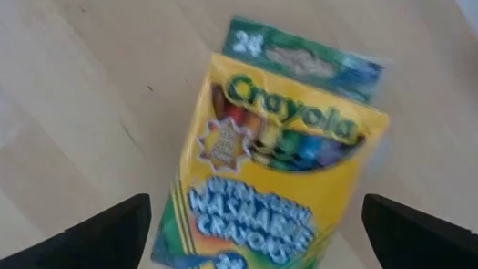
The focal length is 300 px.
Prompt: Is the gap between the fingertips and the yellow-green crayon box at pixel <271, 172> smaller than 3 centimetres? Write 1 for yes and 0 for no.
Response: 1

